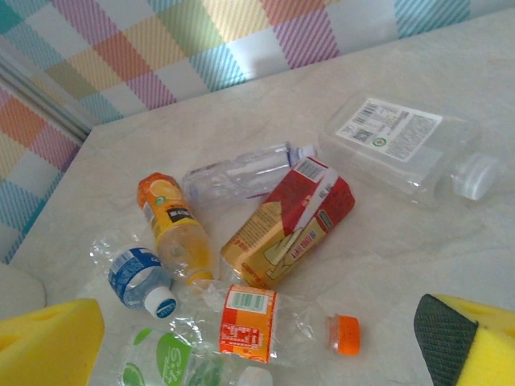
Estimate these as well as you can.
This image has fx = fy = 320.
How far do the fingertips need to slide left or right to match up with the printed label at (390, 129)?
Answer:
Right by 0.135 meters.
What distance along the pointing axis separates the jaws from the printed label at (390, 129)?
Answer:
0.246 meters.
